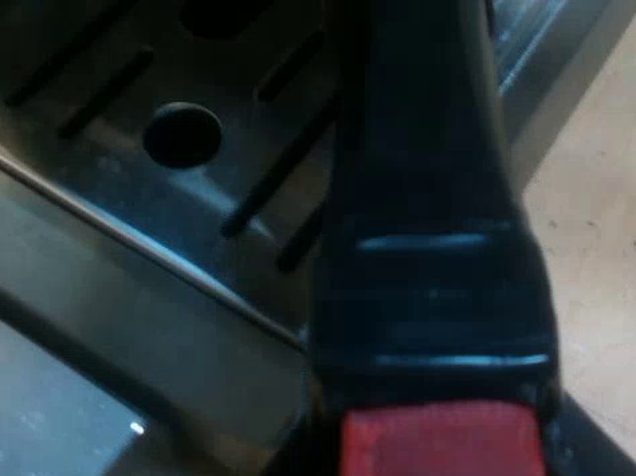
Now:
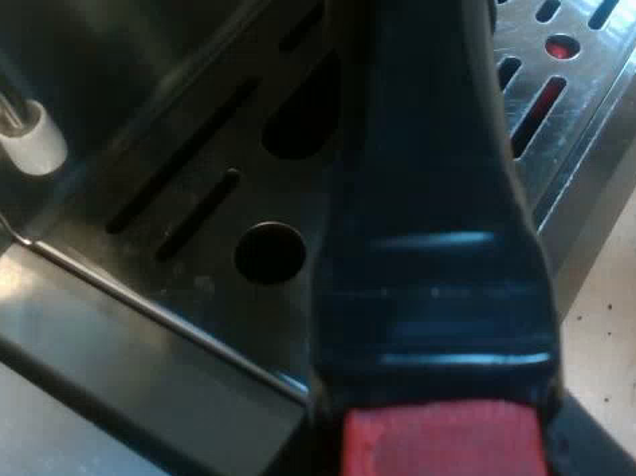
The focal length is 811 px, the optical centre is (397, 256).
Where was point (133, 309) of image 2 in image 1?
[29, 188]
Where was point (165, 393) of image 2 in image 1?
[60, 279]
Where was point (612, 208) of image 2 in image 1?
[558, 114]
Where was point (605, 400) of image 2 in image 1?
hidden
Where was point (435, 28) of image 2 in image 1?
moved
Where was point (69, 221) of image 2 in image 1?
out of view
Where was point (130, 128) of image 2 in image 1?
out of view
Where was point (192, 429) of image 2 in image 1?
[88, 317]
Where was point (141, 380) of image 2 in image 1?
[34, 263]
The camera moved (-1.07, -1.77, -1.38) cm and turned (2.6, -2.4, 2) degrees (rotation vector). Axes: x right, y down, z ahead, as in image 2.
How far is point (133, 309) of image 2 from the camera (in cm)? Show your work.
In image 1: (29, 188)
Lens distortion: small
Without the rotation = (29, 188) rotated by (-2.6, 2.4, -2) degrees = (69, 238)
Disparity in y = 238 - 309 = -71 px
Pixels from centre = 238 - 256 = -18 px
Depth = (focal length · move down - pixels from centre · move ahead) / disparity = (811 · (-1.77) - (-18) · (-1.38)) / (-71) = (-1435.47 - 24.84) / (-71) = -1460.31 / (-71) = 20.6 cm
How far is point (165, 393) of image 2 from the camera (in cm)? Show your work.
In image 1: (60, 279)
Lens distortion: small
Without the rotation = (60, 279) rotated by (-2.6, 2.4, -2) degrees = (100, 326)
Disparity in y = 326 - 393 = -67 px
Pixels from centre = 326 - 256 = 70 px
Depth = (focal length · move down - pixels from centre · move ahead) / disparity = (811 · (-1.77) - 70 · (-1.38)) / (-67) = (-1435.47 - (-96.6)) / (-67) = -1338.87 / (-67) = 20.0 cm
